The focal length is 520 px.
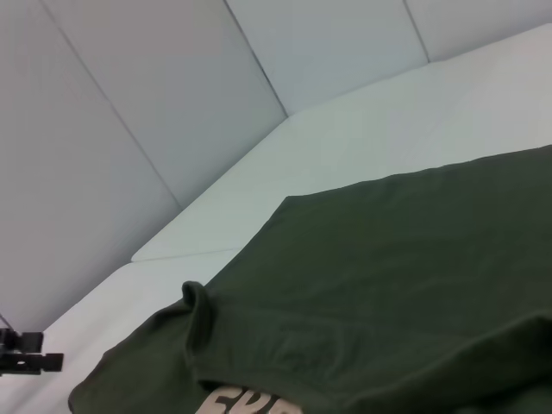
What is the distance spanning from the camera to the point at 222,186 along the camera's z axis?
1091mm

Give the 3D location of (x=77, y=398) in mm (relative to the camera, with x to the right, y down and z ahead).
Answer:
(-224, 209, 580)

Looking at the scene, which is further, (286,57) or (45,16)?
(286,57)

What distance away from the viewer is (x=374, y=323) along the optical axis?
41.7cm

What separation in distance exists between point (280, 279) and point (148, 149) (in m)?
0.616

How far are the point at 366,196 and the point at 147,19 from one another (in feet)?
2.352

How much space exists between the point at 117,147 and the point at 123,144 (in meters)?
0.015

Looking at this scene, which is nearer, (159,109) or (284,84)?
(159,109)

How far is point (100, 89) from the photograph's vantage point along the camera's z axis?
3.373 ft

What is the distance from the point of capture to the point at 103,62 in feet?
3.401

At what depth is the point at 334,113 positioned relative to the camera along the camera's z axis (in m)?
1.131

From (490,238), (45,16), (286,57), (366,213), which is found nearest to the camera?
(490,238)

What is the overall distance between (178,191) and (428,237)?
2.421 ft

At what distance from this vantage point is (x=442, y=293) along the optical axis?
40.4cm

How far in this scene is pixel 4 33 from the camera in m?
0.913

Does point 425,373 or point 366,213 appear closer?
point 425,373

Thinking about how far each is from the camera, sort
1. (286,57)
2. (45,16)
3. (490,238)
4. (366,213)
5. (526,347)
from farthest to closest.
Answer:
(286,57), (45,16), (366,213), (490,238), (526,347)

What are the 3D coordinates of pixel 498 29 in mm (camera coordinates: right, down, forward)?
(395, -324, 958)

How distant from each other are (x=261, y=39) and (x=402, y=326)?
3.290 feet

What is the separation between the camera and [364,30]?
1.103 metres

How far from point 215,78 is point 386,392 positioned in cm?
103.0

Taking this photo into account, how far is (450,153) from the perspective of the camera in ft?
2.081

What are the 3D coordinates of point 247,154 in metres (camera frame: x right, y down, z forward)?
(-0.081, -0.127, 1.236)
